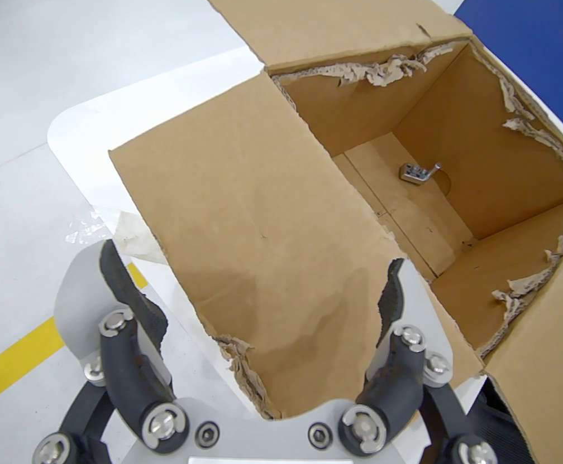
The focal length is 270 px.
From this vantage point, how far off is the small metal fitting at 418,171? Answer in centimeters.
40.7 cm from the camera.
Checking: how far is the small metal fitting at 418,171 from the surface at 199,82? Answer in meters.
Estimated: 0.346 m.
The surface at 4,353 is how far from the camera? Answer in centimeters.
65.8 cm from the camera.
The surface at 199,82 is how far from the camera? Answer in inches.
It's about 15.3 in away.
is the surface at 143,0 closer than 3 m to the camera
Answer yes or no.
yes
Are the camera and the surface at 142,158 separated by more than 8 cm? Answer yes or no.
yes
